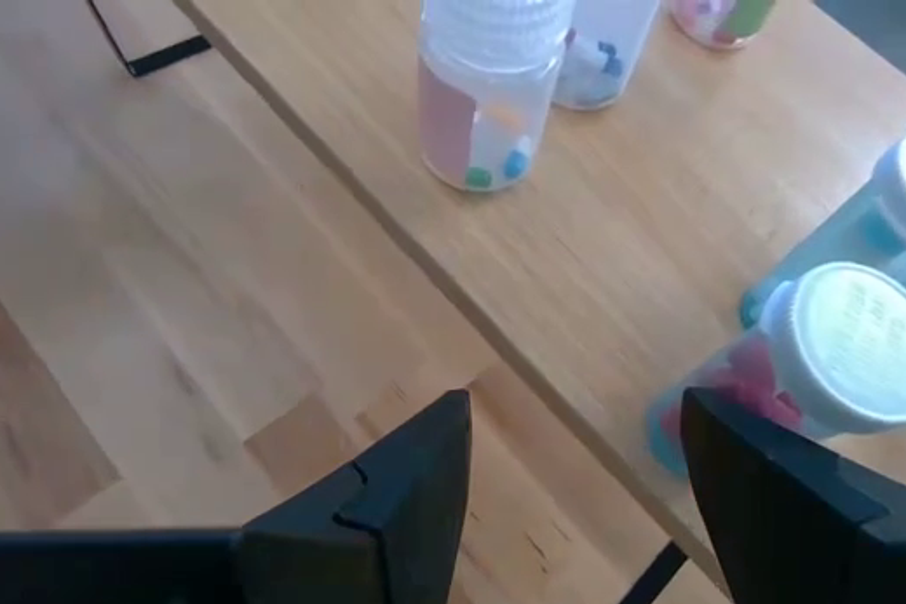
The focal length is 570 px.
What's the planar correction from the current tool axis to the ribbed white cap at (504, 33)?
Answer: left 0.6in, then up 2.7in
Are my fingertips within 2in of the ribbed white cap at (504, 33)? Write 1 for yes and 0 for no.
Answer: 0
